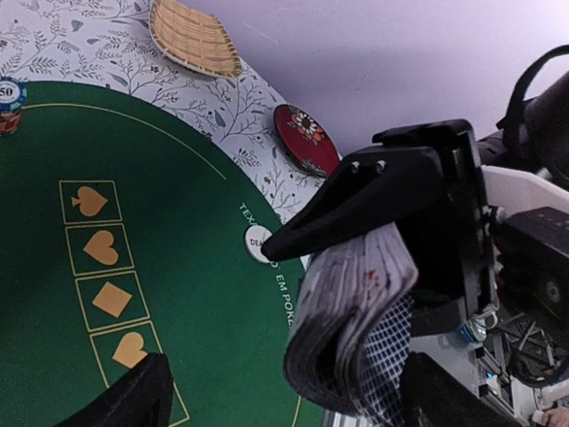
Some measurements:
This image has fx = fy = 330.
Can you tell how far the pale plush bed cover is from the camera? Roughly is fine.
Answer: I can't find the pale plush bed cover in this picture.
